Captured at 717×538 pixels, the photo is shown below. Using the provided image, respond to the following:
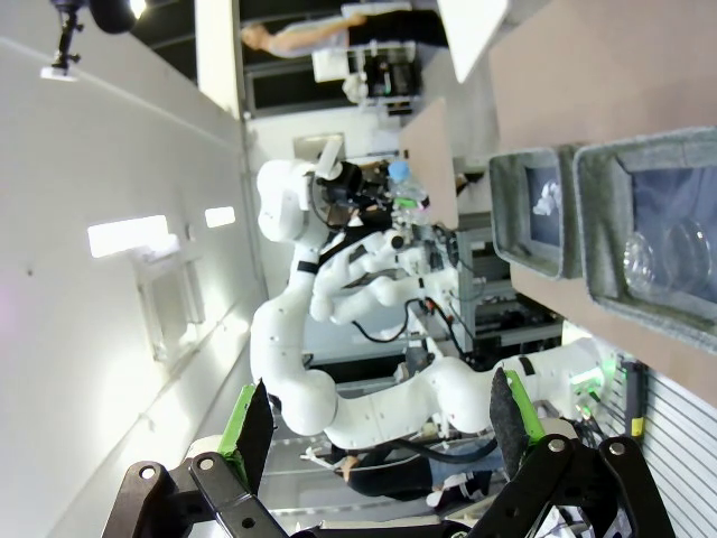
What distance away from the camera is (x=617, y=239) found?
517 millimetres

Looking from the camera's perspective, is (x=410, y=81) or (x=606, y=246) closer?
(x=606, y=246)

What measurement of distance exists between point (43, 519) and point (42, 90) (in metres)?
1.963

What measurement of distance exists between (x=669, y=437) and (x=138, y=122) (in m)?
3.258

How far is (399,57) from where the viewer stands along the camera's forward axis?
470.1 centimetres

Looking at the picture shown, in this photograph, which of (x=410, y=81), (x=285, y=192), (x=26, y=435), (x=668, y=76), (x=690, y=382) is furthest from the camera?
(x=410, y=81)

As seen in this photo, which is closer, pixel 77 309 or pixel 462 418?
pixel 462 418

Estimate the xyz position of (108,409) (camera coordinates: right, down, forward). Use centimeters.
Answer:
(-131.4, 70.0, 181.1)

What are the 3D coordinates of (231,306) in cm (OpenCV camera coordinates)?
(-135.2, 32.0, 426.0)

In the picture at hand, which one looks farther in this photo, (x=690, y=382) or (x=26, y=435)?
(x=26, y=435)

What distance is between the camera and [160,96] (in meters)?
2.930

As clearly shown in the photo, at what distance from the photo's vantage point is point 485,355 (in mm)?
2006

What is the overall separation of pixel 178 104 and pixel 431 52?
8.716 feet

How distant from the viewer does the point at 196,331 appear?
324.8 centimetres

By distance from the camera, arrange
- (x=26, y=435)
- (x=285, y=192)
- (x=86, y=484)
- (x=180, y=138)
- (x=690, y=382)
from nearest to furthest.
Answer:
(x=690, y=382)
(x=285, y=192)
(x=26, y=435)
(x=86, y=484)
(x=180, y=138)

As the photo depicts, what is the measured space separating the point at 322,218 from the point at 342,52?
180.97 inches

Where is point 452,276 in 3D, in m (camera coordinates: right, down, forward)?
(0.453, -0.001, 1.961)

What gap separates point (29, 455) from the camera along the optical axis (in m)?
1.155

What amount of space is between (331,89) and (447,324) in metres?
4.884

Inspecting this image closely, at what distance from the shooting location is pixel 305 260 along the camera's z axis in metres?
0.836

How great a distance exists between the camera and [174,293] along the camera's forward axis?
2909 millimetres

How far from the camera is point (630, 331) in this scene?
0.534 meters

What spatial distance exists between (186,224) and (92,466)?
7.390 feet
